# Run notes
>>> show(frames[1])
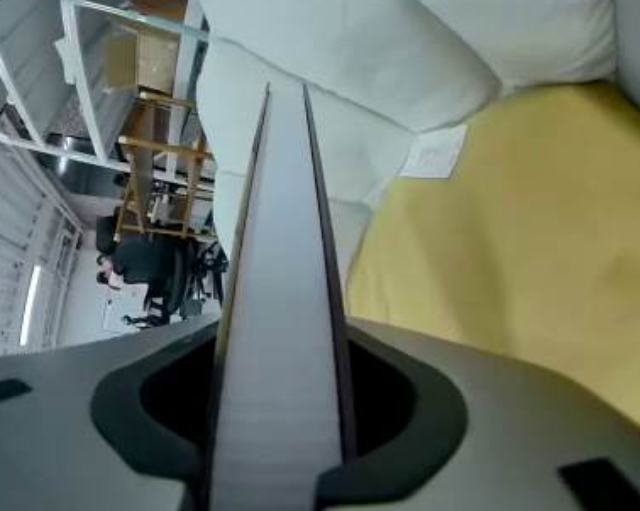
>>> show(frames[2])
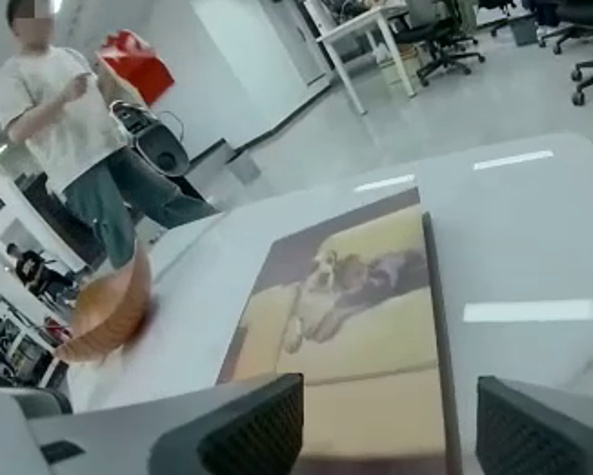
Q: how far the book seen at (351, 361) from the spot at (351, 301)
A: ~3.2 cm
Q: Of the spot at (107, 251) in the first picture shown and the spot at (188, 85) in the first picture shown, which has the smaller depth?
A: the spot at (188, 85) in the first picture shown
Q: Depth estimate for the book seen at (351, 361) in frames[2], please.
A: ~11.8 cm
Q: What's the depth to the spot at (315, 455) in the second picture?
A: ~11.2 cm
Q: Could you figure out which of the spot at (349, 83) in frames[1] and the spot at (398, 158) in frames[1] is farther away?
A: the spot at (398, 158) in frames[1]
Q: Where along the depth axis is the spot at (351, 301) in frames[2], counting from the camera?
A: ~13.9 cm
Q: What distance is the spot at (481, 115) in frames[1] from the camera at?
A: ~18.7 cm
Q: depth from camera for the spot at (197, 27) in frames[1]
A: ~42.6 cm
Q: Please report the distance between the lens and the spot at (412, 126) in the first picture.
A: ~24.7 cm
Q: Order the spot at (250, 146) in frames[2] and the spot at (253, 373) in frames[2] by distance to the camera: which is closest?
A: the spot at (253, 373) in frames[2]
